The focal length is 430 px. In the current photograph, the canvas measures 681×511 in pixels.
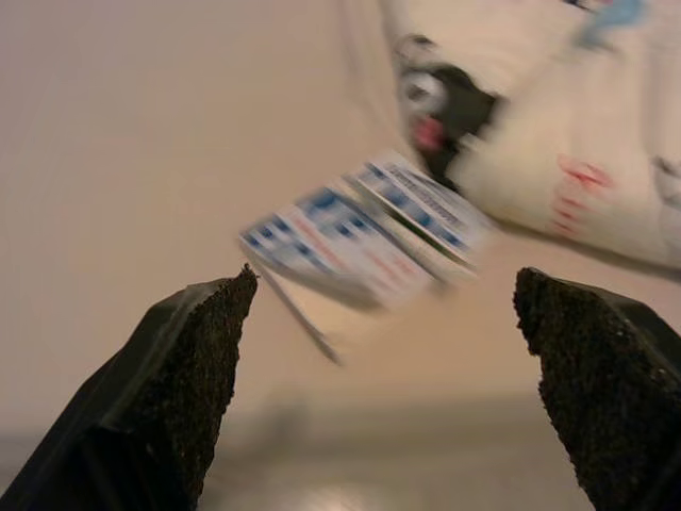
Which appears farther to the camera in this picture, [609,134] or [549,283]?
[609,134]

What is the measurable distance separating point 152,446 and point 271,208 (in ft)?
1.16

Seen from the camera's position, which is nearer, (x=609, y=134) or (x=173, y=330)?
(x=173, y=330)

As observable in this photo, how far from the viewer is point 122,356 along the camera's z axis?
0.225ft

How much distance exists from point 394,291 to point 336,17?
0.42 metres

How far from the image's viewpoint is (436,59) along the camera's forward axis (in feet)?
1.63

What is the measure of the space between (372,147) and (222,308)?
1.322ft

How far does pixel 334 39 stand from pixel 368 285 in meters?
0.37

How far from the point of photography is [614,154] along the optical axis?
38.9 centimetres

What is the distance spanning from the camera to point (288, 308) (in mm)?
361

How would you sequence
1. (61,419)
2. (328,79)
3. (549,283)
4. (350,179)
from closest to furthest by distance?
(61,419) → (549,283) → (350,179) → (328,79)

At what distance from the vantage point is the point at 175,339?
6.9cm

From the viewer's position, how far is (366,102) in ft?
1.66

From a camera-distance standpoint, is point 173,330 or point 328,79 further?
point 328,79

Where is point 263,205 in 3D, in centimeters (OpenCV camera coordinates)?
(-7.3, -4.3, 40.6)

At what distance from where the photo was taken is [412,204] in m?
0.42

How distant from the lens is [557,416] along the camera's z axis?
3.51 inches

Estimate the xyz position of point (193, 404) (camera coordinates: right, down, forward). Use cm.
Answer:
(-2.6, 2.6, 7.4)

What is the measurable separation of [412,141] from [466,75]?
99 millimetres

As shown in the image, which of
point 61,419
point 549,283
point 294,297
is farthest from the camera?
point 294,297

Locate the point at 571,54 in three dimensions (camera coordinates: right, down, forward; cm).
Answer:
(25.6, -21.8, 47.1)

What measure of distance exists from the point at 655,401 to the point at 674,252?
1.398 feet

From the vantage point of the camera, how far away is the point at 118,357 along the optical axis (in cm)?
6.9
